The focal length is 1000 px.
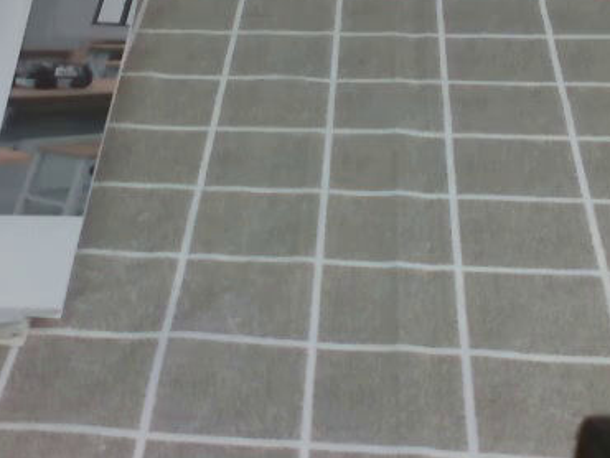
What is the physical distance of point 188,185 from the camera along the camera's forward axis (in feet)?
1.28

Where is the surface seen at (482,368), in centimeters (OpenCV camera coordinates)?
(5.7, 4.5, 32.6)

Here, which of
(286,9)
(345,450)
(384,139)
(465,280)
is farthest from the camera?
(286,9)

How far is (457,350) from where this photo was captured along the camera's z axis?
33.1cm

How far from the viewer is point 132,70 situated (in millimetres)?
450

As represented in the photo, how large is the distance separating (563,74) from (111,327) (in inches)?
9.24

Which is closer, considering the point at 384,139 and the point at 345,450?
the point at 345,450

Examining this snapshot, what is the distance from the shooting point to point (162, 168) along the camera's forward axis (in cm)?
39.7

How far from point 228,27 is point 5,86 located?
123 millimetres

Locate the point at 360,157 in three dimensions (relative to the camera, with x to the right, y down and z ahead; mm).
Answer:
(22, -29, 405)

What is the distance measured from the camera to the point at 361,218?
377 millimetres

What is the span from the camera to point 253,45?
0.47 meters

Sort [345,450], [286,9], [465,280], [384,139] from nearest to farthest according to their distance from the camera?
[345,450], [465,280], [384,139], [286,9]

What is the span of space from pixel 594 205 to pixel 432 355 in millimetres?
100

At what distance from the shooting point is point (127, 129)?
417 millimetres

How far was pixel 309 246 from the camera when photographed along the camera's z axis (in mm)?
366

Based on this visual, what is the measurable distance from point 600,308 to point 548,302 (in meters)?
0.02

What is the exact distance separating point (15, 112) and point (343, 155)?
5.25 inches

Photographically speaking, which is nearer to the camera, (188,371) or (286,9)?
(188,371)

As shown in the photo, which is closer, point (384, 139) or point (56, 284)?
point (56, 284)

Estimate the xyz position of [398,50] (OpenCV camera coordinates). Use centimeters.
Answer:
(4.3, -8.3, 46.4)

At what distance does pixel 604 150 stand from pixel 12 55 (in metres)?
0.25

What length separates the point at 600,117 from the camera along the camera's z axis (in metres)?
0.42
